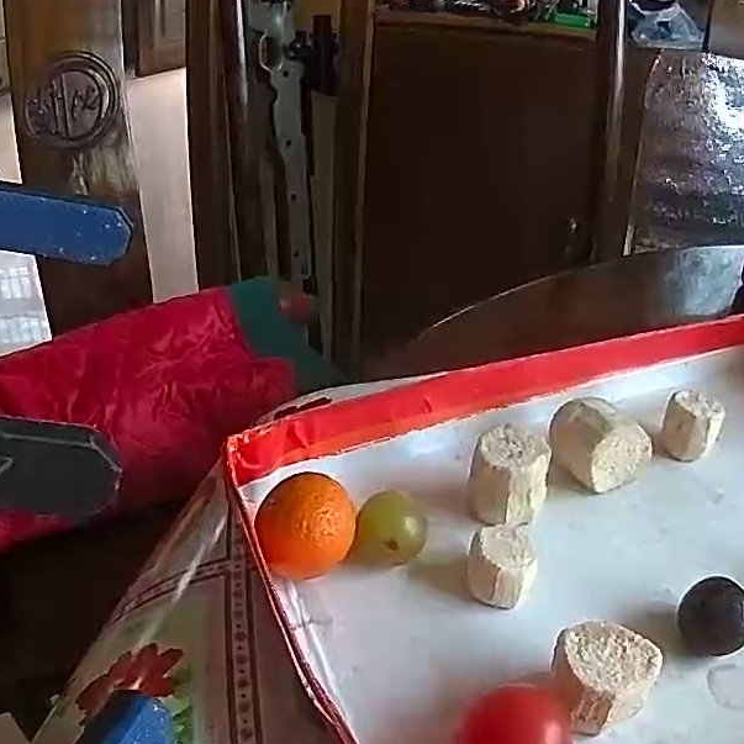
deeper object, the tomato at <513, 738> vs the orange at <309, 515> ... The orange.
